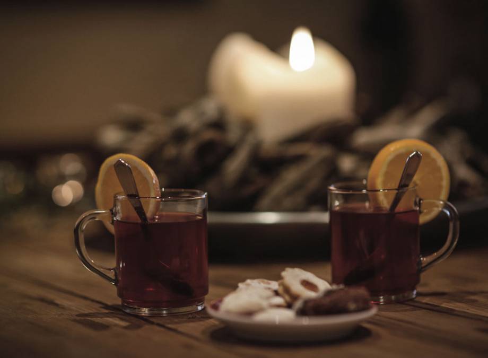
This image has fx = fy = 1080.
the white plate depth (from camera): 77.8 cm
the metal spoon near 151,253 distance to camera: 88.5 cm
camera depth of the spot at 263,65: 125.1 cm
